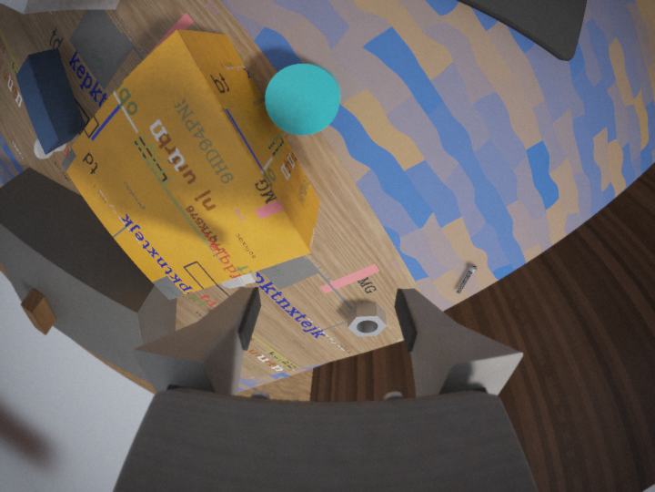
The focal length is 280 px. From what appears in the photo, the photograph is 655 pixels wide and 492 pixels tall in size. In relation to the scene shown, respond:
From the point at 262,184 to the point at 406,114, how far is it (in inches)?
3.88

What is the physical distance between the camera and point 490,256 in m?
0.214

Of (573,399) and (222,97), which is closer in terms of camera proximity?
(222,97)

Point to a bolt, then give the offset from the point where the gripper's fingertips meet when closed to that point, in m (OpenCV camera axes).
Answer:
(467,277), offset (0.123, 0.004, 0.098)

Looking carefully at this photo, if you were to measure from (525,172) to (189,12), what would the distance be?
0.255 m

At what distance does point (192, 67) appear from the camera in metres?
0.091

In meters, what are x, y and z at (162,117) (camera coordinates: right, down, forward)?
(-0.077, -0.060, 0.104)

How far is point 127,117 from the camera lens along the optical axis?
0.103 meters

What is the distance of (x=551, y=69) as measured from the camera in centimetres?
11.6

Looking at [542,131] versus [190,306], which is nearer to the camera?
[542,131]

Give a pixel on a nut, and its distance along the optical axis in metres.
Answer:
(367, 313), 0.244 metres

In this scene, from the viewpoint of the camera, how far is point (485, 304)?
1.598ft

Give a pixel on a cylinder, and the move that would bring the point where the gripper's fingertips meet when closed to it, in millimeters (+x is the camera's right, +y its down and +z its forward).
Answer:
[303, 98], offset (-12, -99, 2)

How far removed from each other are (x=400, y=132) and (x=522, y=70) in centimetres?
9.8

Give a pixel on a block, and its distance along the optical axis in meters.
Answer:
[58,105], 0.124 meters

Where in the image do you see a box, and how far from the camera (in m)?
(194,169), 0.120 m

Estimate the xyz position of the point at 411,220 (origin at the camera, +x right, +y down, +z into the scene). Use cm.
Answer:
(6.3, -1.9, 19.9)

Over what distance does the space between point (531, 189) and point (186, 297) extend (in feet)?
1.129

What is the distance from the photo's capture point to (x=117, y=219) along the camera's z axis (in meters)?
0.141

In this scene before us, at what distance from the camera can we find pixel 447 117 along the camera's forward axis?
0.495ft

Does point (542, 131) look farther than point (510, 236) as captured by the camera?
No

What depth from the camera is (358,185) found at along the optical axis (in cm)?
18.5
